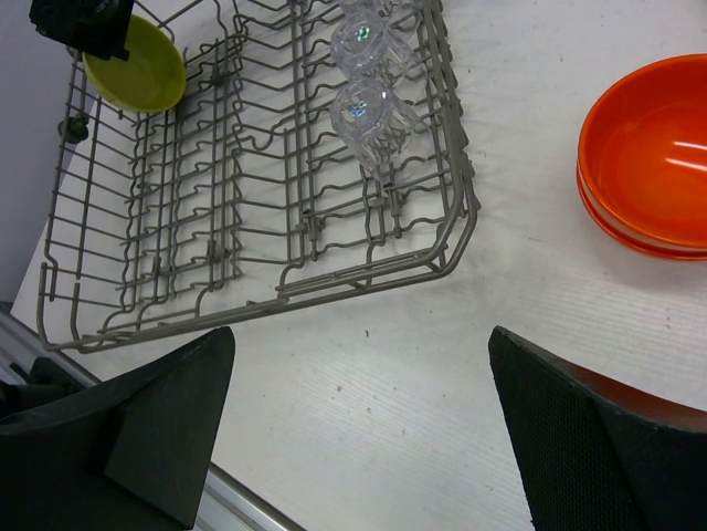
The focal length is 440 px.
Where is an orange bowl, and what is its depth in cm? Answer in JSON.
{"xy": [642, 166], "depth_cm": 25.2}
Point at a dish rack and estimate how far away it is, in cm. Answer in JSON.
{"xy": [222, 209], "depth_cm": 46.5}
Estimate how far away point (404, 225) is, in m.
0.36
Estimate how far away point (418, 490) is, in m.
0.31
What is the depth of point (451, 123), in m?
0.35
